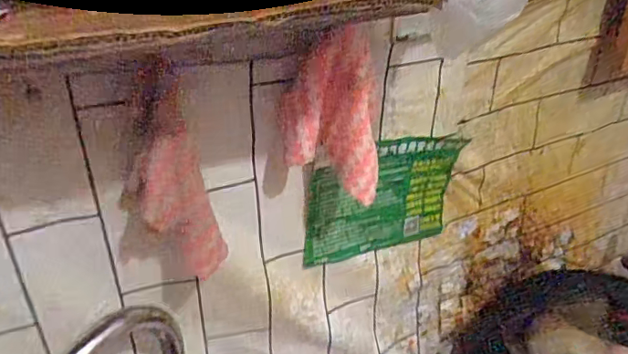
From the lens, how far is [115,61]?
40.2 cm

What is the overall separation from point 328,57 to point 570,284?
546 millimetres

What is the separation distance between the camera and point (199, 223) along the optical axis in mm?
436

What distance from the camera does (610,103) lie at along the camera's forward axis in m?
0.735

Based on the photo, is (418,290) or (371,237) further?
(418,290)

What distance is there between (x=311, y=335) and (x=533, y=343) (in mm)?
290

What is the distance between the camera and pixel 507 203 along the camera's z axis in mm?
727

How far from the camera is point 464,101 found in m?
0.605

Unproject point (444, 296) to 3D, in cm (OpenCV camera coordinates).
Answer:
(18.4, 16.8, 72.9)

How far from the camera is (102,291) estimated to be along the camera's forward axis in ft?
1.621

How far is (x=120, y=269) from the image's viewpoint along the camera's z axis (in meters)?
0.491

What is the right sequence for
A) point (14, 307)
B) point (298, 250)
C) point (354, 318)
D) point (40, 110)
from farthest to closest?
point (354, 318)
point (298, 250)
point (14, 307)
point (40, 110)

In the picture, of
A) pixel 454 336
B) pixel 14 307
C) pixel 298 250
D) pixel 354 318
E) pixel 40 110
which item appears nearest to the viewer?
pixel 40 110

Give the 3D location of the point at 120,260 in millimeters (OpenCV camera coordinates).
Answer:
(-182, 79, 486)

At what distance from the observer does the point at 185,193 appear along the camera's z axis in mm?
426

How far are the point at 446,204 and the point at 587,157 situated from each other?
263 millimetres

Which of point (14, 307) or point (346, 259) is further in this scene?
point (346, 259)

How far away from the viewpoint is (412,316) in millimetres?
705

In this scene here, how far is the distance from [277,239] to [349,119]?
0.537ft

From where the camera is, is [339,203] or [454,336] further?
[454,336]

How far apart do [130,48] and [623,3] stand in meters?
0.597

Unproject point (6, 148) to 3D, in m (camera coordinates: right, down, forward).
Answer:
(-0.239, -0.022, 0.402)

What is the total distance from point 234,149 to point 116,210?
11.9 cm
